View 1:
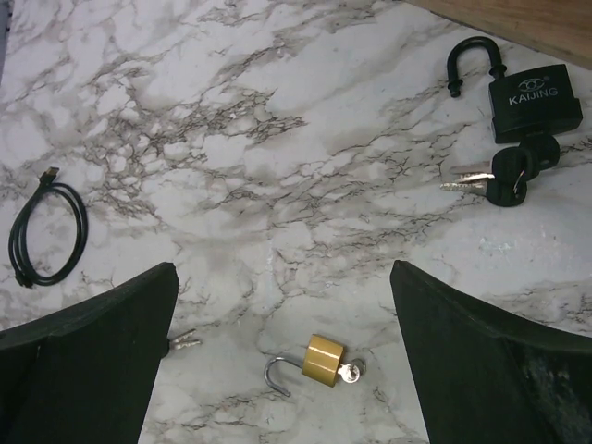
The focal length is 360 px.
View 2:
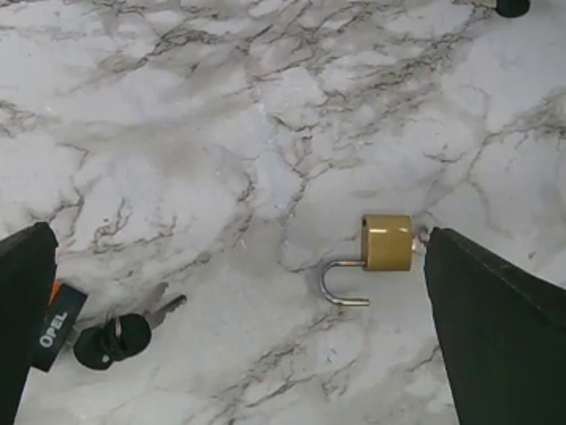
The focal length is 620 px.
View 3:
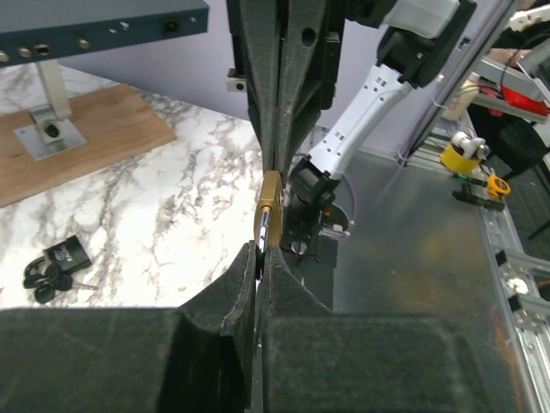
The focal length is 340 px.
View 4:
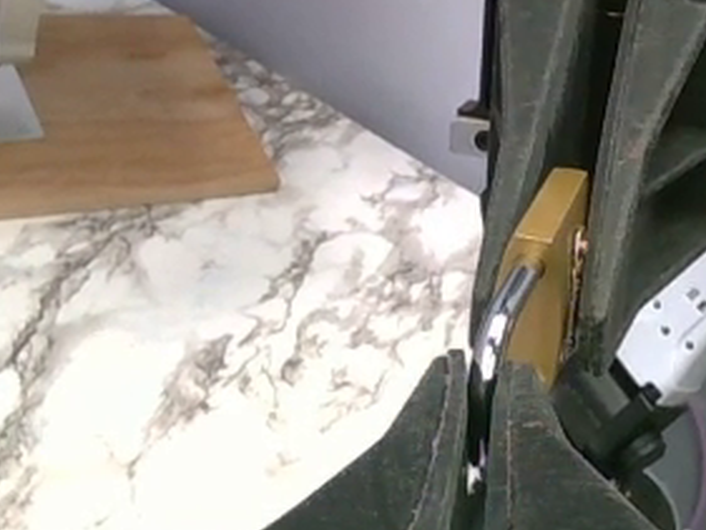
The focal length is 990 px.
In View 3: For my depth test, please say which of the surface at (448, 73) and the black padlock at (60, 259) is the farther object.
Looks like the surface at (448, 73).
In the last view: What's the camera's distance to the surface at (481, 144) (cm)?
Somewhere near 25.5 cm.
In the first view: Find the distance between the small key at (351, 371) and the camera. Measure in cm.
The small key at (351, 371) sits about 31.2 cm away.
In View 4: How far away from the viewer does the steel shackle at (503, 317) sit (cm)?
Roughly 15.7 cm from the viewpoint.
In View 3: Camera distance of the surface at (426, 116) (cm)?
Estimated at 79.8 cm.
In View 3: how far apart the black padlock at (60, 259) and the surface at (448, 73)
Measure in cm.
It comes to 82.7 cm.
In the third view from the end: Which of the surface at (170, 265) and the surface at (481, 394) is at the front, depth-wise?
I'd say the surface at (481, 394).
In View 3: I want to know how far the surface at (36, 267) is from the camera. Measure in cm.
I'd estimate 52.5 cm.
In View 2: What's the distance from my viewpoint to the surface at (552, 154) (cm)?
The surface at (552, 154) sits about 46.7 cm away.
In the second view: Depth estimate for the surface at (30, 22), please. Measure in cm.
It's roughly 34.8 cm from the lens.
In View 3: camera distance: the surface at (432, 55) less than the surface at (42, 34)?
No.
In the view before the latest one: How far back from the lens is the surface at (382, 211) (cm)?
Roughly 78.0 cm from the viewpoint.
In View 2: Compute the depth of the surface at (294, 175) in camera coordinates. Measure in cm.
Approximately 40.0 cm.
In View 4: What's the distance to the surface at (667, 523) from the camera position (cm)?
The surface at (667, 523) sits about 74.1 cm away.
